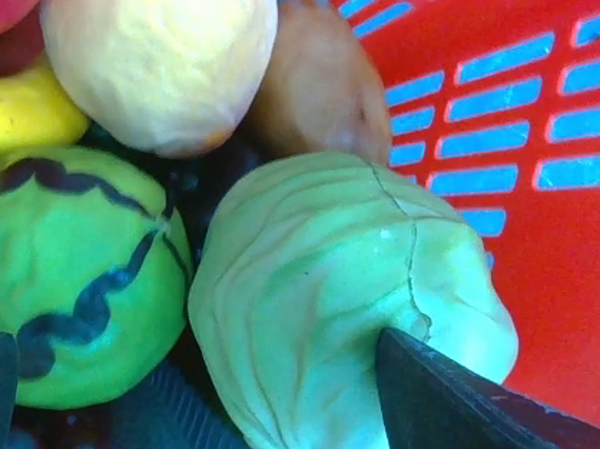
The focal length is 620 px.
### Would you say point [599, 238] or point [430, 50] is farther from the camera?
point [430, 50]

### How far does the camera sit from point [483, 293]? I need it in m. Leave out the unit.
0.151

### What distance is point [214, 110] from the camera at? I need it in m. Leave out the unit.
0.195

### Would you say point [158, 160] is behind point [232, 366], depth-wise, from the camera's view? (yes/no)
Yes.

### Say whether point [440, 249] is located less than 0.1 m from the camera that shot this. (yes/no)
No.

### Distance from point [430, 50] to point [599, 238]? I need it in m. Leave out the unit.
0.109

